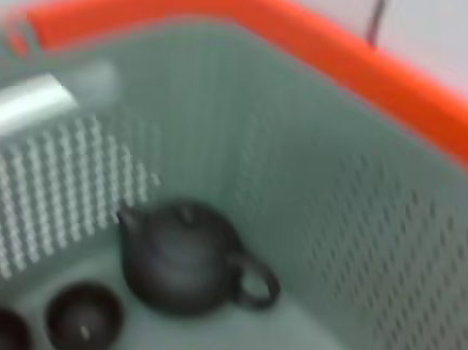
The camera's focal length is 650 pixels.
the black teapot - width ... 0.08 meters
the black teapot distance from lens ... 0.41 meters
